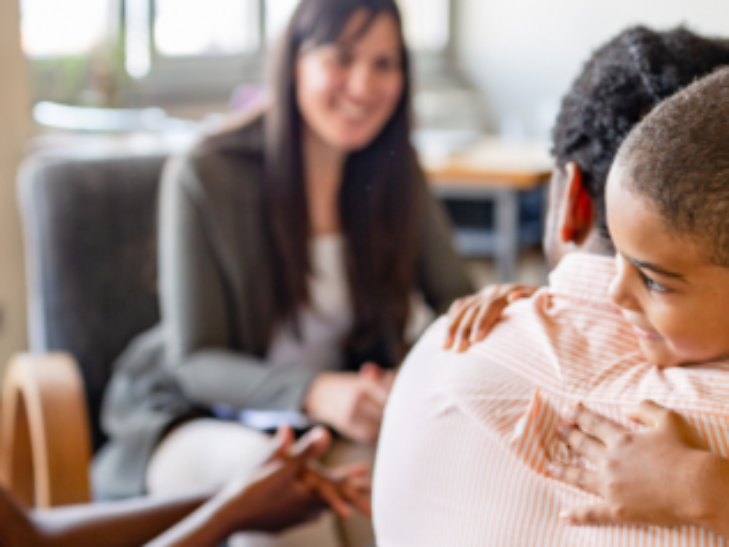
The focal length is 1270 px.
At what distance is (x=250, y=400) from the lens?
176 cm

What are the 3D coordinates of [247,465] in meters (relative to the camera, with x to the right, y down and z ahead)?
(-0.15, 0.25, 1.70)

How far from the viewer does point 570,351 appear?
0.85m

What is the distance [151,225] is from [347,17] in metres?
0.48

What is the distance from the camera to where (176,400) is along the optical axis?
1.86 m

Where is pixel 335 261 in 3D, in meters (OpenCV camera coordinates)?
(-0.04, -0.02, 1.97)

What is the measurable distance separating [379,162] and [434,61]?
3.65 metres

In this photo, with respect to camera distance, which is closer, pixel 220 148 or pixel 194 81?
pixel 220 148

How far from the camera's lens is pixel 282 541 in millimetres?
1643

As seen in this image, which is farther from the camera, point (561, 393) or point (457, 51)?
point (457, 51)

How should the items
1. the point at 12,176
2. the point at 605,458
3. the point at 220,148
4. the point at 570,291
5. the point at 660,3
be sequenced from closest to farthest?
1. the point at 605,458
2. the point at 570,291
3. the point at 220,148
4. the point at 12,176
5. the point at 660,3

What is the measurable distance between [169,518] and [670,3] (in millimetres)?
4210

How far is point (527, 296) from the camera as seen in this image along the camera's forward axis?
3.40 ft

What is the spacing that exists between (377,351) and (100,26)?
232cm

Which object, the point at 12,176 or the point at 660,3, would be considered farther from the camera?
the point at 660,3

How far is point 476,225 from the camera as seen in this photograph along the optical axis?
3.75 meters

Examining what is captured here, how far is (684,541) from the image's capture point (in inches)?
28.9

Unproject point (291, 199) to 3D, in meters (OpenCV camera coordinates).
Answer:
(-0.11, -0.11, 1.92)

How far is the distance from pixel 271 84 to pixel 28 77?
1796mm

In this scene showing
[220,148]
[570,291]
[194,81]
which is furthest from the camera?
[194,81]

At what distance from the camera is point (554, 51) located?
546 cm

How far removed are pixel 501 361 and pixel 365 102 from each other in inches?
42.6

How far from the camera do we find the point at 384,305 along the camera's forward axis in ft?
6.45
